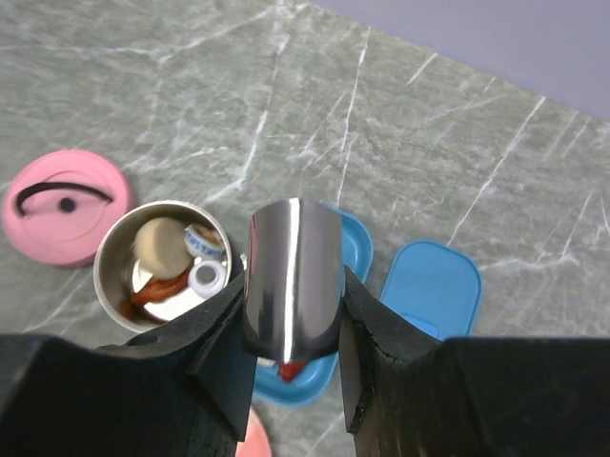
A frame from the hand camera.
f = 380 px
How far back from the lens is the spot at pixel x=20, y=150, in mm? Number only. 408
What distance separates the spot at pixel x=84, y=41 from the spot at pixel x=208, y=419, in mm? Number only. 518
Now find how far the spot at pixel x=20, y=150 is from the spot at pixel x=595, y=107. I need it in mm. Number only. 685
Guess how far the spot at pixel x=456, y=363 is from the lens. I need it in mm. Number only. 33
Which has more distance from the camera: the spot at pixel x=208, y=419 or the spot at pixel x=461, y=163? spot at pixel x=461, y=163
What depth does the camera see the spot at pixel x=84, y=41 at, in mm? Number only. 445
